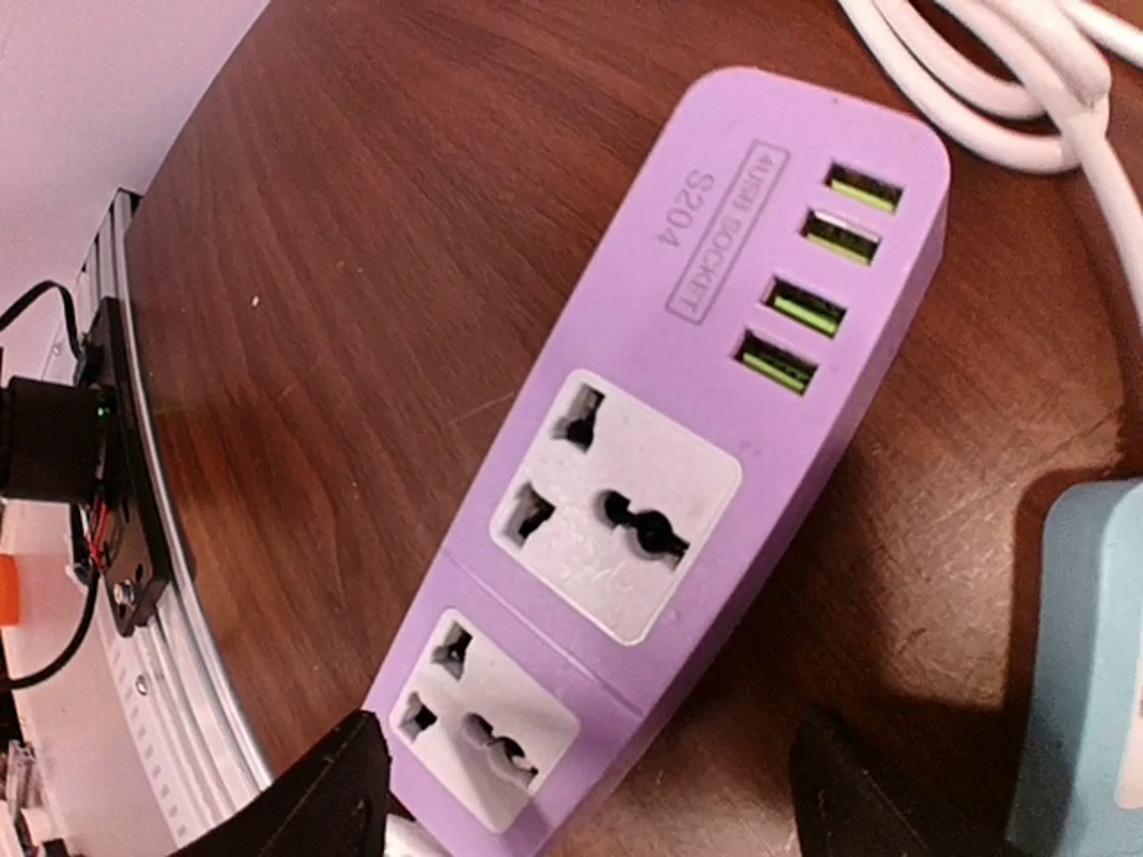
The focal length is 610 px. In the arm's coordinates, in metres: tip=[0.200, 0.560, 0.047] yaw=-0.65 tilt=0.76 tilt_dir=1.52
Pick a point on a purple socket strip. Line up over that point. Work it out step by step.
Purple socket strip: at (679, 431)
Where the gripper would land: (590, 749)
Error right in the image ≈ 0.018 m
Error up in the image ≈ 0.053 m
Image right, in the arm's axes = (cos(yaw), sin(yaw)) = (cos(-0.65), sin(-0.65)) = (0.796, -0.605)
Image up, in the arm's axes = (-sin(yaw), cos(yaw)) = (0.605, 0.796)
Move = error right × image right + error up × image up = 0.018 × (0.796, -0.605) + 0.053 × (0.605, 0.796) = (0.046, 0.031) m
Target = tip + move = (0.200, 0.560) + (0.046, 0.031) = (0.246, 0.591) m
Length of the move = √(0.046² + 0.031²) = 0.055 m
Lined up to begin with (within 0.02 m)? 0.055 ≥ 0.02, so no
